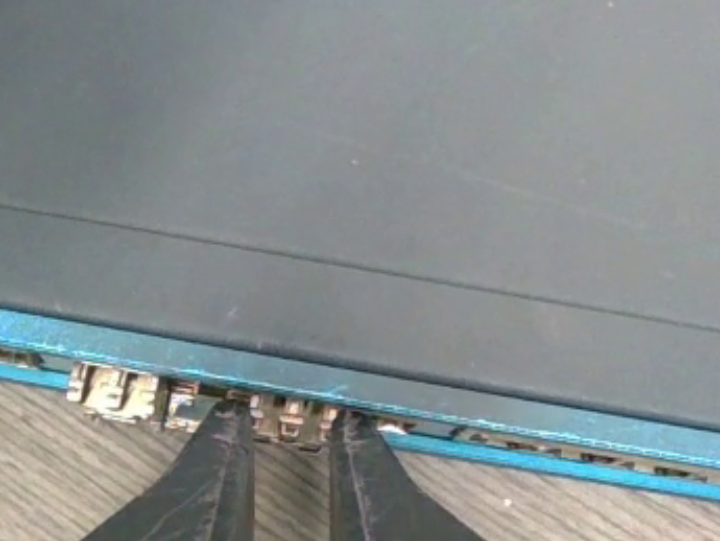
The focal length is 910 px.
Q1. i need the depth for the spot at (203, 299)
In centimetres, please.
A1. 13.5 centimetres

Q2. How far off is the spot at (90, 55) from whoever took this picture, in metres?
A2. 0.147 metres

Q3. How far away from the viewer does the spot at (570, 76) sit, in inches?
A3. 6.1 inches

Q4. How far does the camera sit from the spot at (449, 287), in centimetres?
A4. 14.0 centimetres

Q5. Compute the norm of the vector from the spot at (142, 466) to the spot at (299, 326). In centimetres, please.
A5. 5.3 centimetres

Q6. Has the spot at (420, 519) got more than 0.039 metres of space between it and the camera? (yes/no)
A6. Yes

